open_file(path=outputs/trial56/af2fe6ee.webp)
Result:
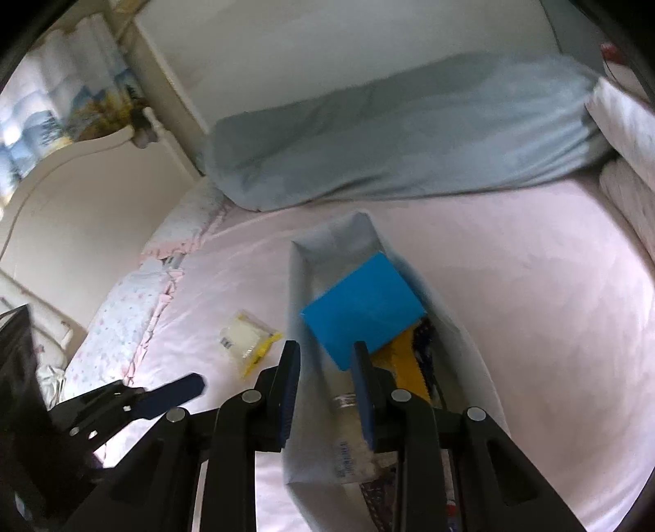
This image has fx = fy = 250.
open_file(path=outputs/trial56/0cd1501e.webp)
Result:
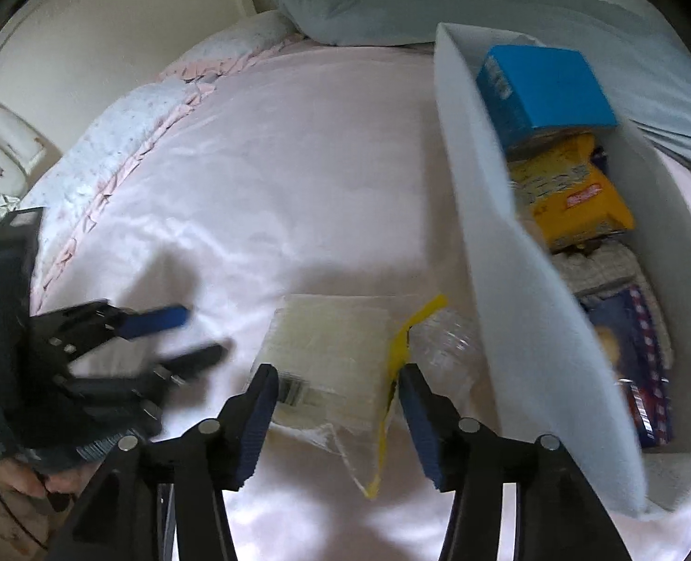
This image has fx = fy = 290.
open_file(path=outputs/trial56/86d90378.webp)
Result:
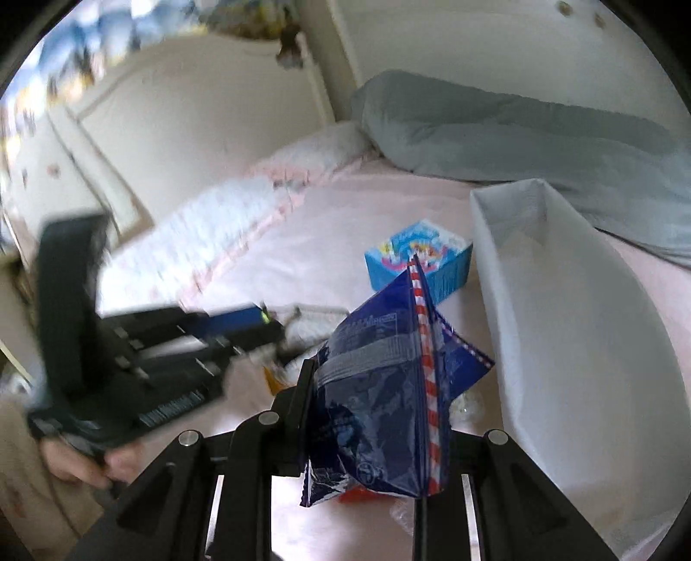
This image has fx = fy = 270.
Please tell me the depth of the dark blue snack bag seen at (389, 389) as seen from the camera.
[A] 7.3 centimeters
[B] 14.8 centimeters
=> A
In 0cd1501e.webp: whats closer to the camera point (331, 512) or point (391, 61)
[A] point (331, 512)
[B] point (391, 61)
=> A
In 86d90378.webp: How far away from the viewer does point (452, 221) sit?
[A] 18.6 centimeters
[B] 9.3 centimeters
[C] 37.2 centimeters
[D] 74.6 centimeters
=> C
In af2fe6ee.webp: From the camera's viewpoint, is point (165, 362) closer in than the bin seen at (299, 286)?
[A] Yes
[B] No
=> B
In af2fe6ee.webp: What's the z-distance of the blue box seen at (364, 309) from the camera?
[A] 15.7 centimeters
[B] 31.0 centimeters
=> A
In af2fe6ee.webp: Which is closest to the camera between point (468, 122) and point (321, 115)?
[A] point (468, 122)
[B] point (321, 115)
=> A
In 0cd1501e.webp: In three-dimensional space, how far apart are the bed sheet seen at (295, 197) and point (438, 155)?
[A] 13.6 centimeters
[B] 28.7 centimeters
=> A
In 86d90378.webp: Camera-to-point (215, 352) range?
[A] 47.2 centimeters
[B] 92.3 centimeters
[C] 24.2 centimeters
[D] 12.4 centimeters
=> D
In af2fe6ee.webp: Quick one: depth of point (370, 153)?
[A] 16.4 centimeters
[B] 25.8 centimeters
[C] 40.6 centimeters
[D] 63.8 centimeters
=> C
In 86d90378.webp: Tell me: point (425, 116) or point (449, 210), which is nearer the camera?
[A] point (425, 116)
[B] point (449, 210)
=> B
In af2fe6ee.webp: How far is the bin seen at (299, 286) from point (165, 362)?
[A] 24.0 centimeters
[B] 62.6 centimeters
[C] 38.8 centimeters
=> C
